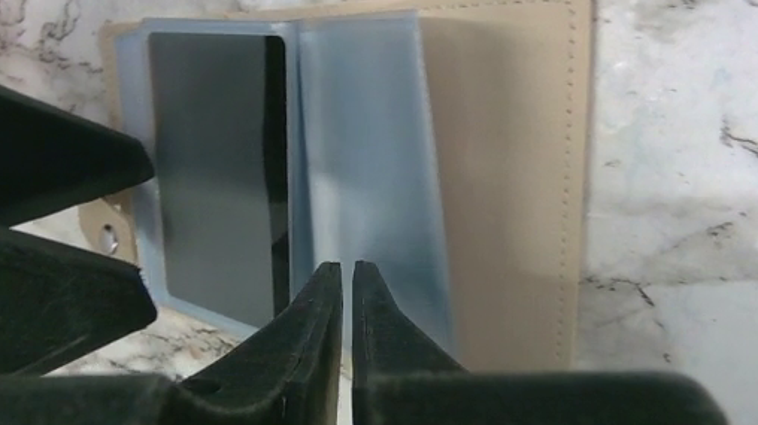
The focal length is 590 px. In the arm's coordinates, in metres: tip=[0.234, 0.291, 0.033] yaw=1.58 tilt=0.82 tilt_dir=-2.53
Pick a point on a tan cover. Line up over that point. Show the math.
Tan cover: pixel (505, 51)
Spot straight below the gripper: (384, 256)
Offset right in the image ≈ 0.035 m
Offset up in the image ≈ 0.055 m
Image right, in the arm's axes = (cos(yaw), sin(yaw)) = (cos(1.58), sin(1.58)) = (-0.009, 1.000)
Image up, in the arm's axes = (-sin(yaw), cos(yaw)) = (-1.000, -0.009)
Move = offset right · image right + offset up · image up = 0.035 · (-0.009, 1.000) + 0.055 · (-1.000, -0.009) = (-0.055, 0.035) m
New position = tip + move = (0.234, 0.291) + (-0.055, 0.035) = (0.179, 0.326) m
Distance to move = √((-0.055)² + 0.035²) = 0.065 m
Already lined up (within 0.02 m)? 0.065 ≥ 0.02, so no
